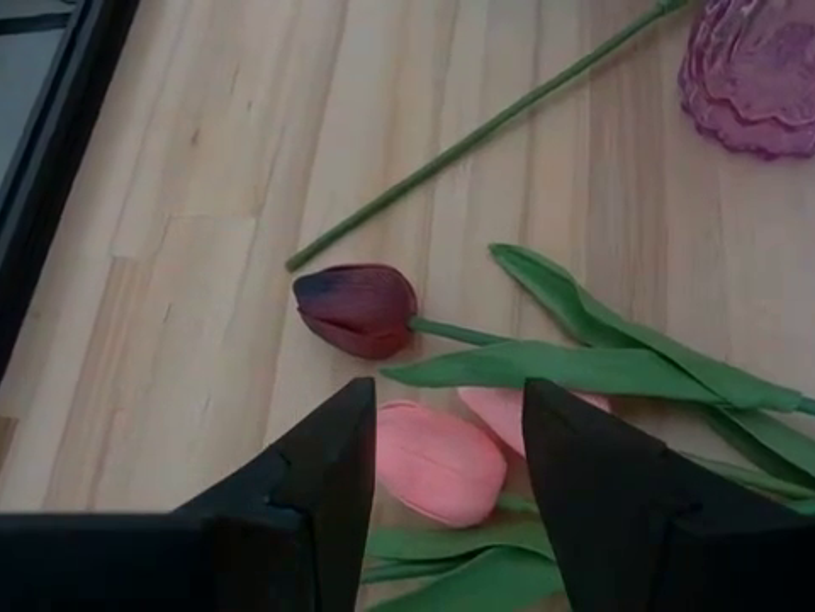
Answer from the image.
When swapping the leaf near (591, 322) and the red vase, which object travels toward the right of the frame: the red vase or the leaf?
The leaf.

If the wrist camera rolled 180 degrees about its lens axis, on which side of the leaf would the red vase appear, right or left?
Left.

